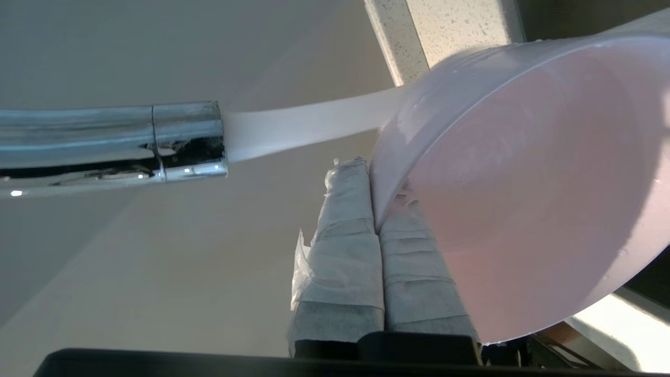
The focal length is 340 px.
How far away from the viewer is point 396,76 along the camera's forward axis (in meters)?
0.475

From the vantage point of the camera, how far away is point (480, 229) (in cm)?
20.6

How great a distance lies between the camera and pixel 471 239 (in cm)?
20.7

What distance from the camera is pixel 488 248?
20.7cm
